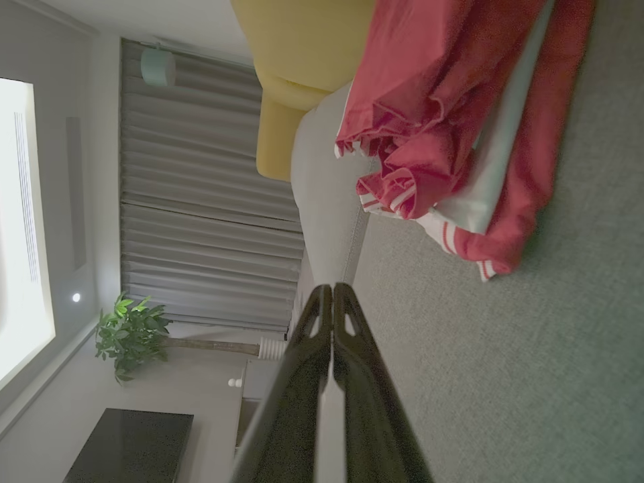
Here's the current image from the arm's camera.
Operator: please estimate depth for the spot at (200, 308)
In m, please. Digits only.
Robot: 4.08
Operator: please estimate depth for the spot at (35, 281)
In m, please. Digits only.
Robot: 2.62
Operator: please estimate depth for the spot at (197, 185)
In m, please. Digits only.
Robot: 3.67
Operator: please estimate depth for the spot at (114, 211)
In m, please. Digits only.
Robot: 3.57
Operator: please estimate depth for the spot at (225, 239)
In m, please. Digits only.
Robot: 3.87
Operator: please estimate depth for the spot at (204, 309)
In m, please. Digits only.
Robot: 4.10
